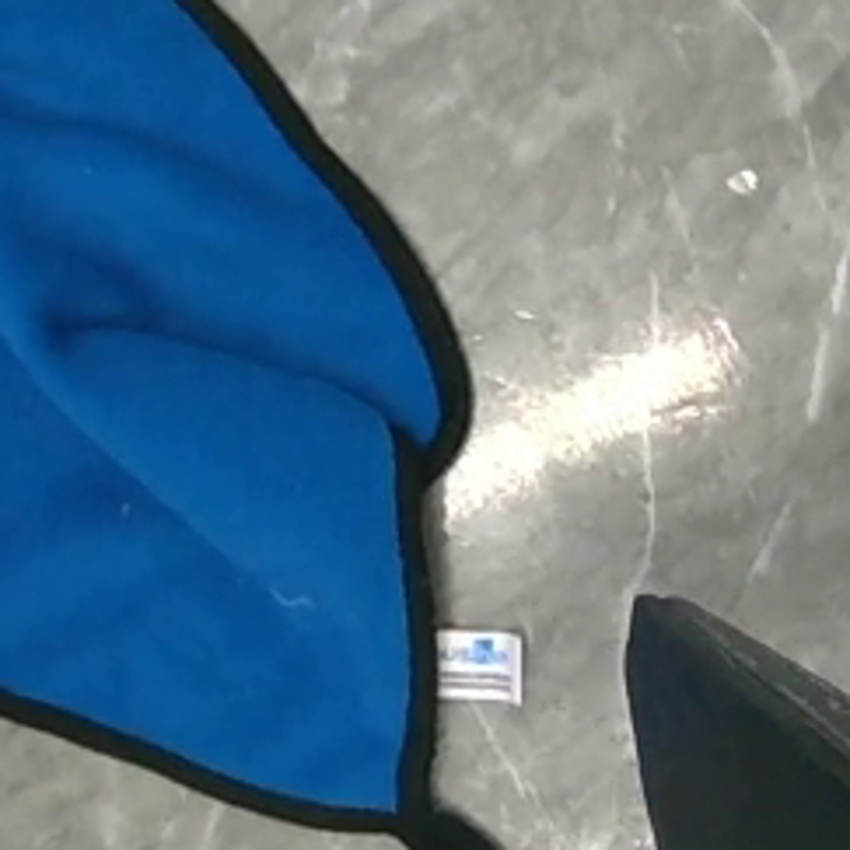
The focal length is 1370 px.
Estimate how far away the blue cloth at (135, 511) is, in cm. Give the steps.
Actual size ≈ 21.1 cm
Opposite edges: (50, 733), (293, 99)
Apparent size = sqrt((293 - 50)^2 + (733 - 99)^2) = 679 px
Distance from the camera = focal length * actual size / apparent size = 1370 * 21.1 / 679 = 42.6 cm
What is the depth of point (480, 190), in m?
0.39
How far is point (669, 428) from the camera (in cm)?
37.9
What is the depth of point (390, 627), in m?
0.39
